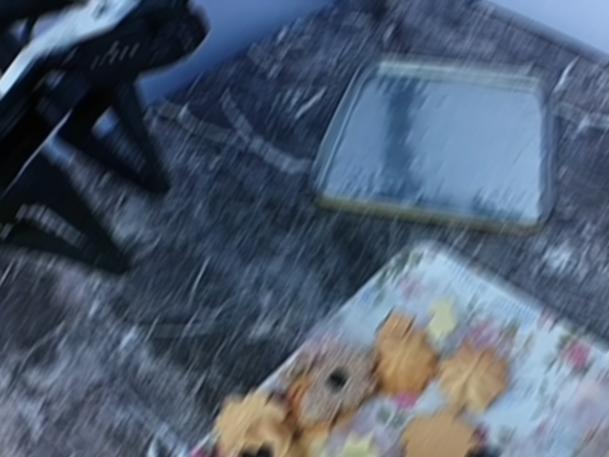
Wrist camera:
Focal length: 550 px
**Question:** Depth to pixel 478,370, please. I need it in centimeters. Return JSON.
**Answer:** {"estimate_cm": 29.8}

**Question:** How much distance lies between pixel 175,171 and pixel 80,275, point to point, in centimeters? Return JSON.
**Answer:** {"estimate_cm": 12.3}

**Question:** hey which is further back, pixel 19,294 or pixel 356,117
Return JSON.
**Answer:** {"estimate": "pixel 356,117"}

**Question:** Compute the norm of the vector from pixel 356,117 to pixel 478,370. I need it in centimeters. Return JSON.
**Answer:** {"estimate_cm": 25.9}

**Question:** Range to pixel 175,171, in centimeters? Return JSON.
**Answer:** {"estimate_cm": 47.4}

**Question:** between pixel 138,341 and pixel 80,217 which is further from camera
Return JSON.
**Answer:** {"estimate": "pixel 138,341"}

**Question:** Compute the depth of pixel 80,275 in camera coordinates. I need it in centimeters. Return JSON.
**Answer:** {"estimate_cm": 41.5}

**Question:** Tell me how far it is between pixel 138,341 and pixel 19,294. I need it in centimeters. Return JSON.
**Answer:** {"estimate_cm": 12.6}

